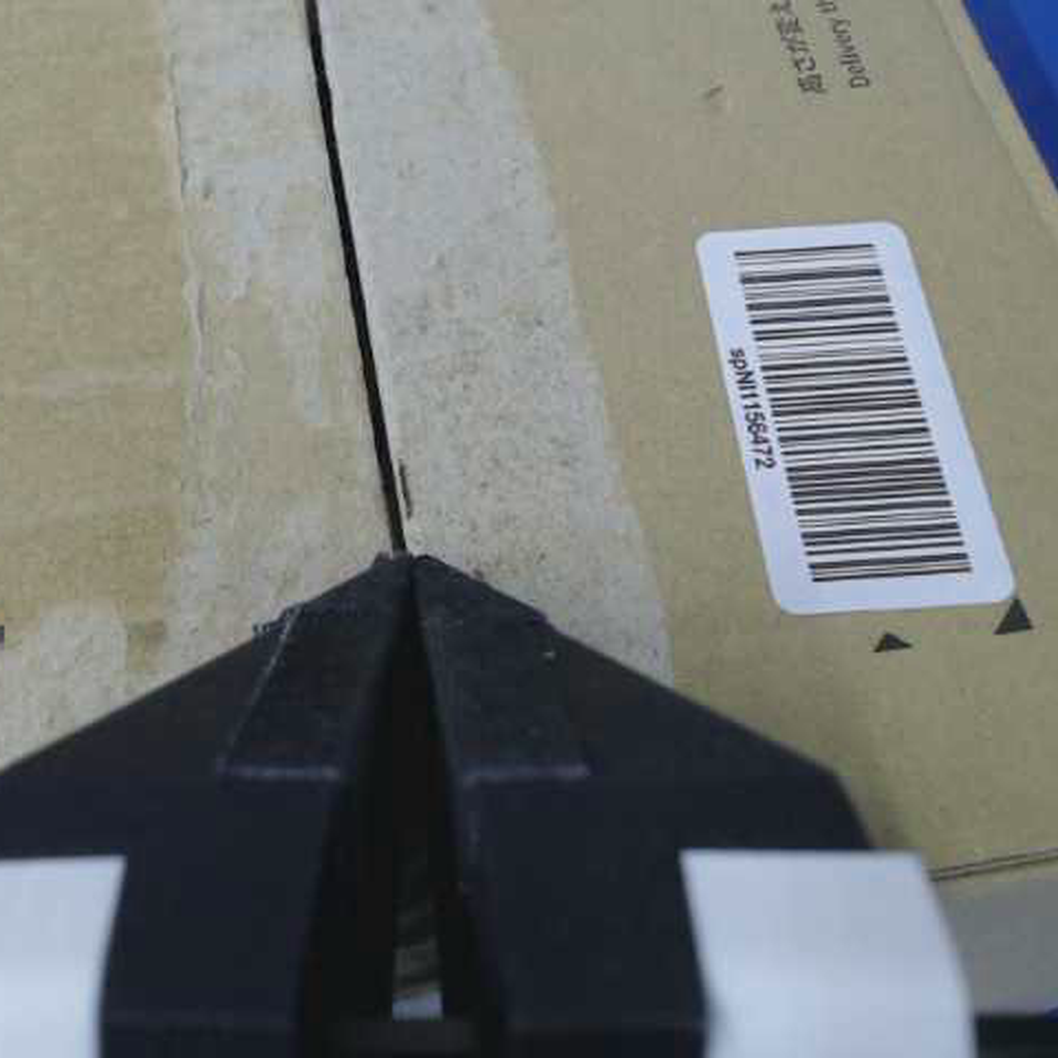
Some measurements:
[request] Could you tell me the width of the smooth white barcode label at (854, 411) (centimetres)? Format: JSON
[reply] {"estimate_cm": 2.9}
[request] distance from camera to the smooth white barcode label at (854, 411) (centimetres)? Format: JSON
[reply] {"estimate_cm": 18.1}
